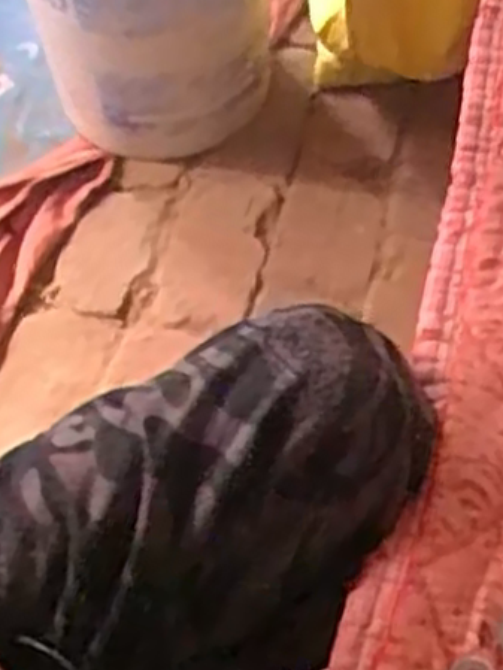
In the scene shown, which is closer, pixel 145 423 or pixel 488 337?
pixel 145 423

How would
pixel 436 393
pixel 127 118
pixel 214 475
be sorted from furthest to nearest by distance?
pixel 127 118, pixel 436 393, pixel 214 475

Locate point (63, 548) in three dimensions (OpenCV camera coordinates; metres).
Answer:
(-0.085, 0.096, 0.493)

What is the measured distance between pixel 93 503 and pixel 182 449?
4.8cm

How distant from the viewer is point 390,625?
0.499 m

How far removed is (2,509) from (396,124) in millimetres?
752

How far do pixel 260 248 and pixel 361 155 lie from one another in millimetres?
151

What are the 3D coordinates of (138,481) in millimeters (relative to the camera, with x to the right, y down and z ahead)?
(-51, 66, 493)

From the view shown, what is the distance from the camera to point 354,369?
1.642 feet

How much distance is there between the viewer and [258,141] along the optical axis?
3.778 ft

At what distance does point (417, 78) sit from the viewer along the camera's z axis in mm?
1106

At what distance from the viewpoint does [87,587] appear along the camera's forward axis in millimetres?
492

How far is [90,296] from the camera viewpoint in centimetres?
109.6

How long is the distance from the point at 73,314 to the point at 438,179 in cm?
40.4

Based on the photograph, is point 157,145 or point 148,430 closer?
point 148,430

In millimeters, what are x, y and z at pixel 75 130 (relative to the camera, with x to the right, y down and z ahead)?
(-194, -225, 1181)

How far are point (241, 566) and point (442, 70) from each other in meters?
0.717

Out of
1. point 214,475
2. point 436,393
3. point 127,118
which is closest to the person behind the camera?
point 214,475

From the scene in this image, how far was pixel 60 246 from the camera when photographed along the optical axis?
3.674ft

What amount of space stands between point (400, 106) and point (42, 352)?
0.450 metres

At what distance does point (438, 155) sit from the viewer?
44.55 inches

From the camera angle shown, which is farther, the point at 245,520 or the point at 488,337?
the point at 488,337

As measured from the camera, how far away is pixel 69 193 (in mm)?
1098
